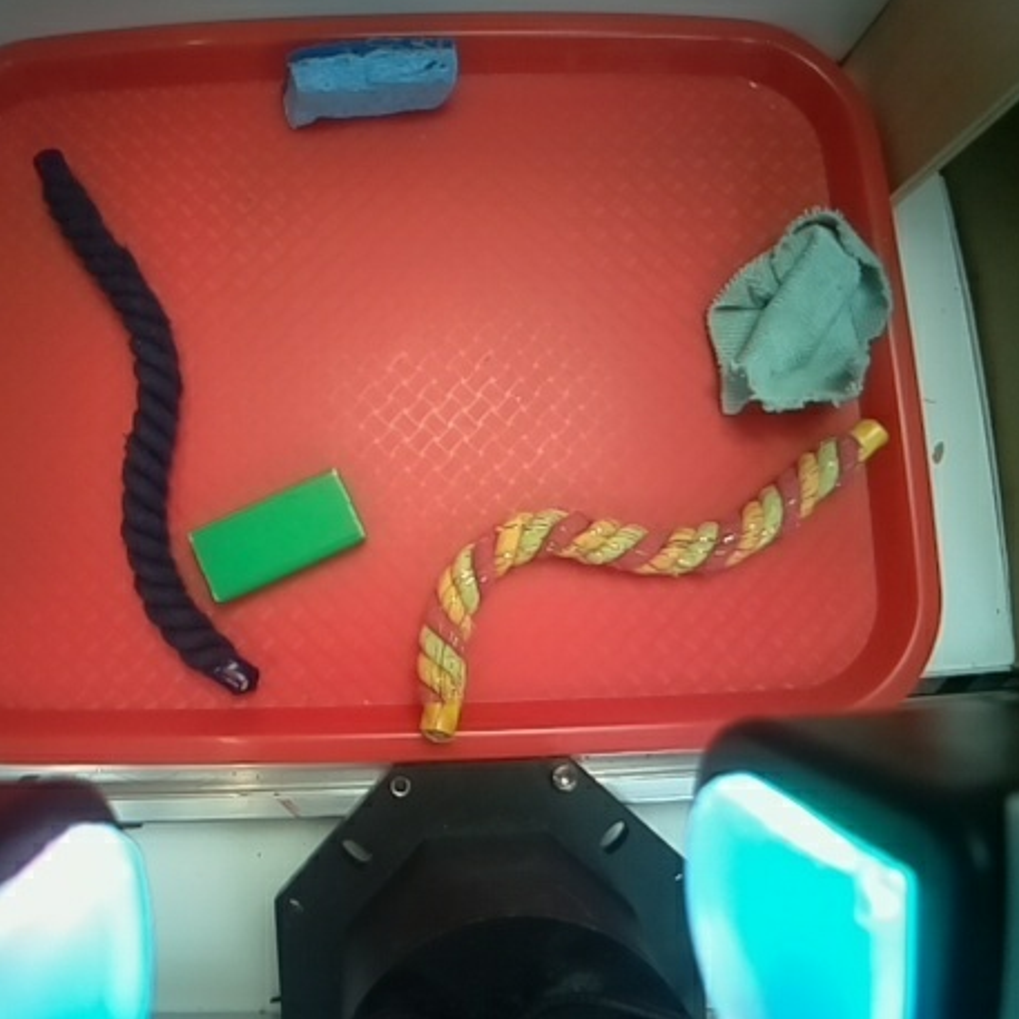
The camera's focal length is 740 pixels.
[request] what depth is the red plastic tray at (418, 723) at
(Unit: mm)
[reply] 261
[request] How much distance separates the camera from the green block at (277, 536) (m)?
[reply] 0.269
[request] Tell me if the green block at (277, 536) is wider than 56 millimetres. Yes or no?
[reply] no
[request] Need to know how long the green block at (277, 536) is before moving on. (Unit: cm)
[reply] 6.1
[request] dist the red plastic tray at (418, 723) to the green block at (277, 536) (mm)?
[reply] 84
